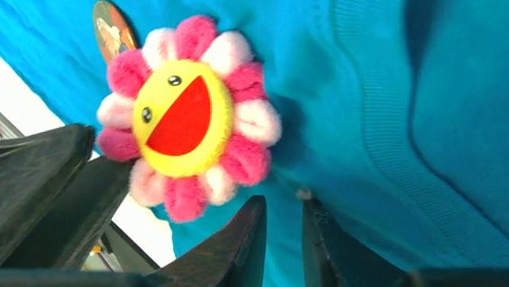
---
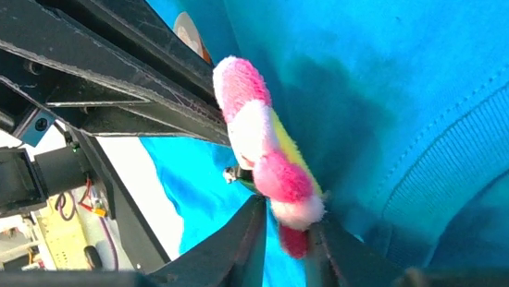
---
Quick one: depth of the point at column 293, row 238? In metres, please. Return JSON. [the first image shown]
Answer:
{"answer_m": 0.176}
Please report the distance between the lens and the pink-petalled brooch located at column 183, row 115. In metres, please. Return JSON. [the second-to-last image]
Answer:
{"answer_m": 0.137}
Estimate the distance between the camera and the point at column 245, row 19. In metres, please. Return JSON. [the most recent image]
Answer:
{"answer_m": 0.161}
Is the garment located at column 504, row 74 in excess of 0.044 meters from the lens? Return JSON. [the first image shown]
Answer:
{"answer": true}
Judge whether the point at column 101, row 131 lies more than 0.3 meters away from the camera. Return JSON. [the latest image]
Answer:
{"answer": false}
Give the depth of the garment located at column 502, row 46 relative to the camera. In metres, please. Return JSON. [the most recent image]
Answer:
{"answer_m": 0.082}
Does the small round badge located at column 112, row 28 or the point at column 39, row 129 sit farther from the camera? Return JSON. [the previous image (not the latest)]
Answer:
{"answer": "point at column 39, row 129"}
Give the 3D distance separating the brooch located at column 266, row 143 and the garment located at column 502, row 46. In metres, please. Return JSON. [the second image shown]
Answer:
{"answer_m": 0.062}
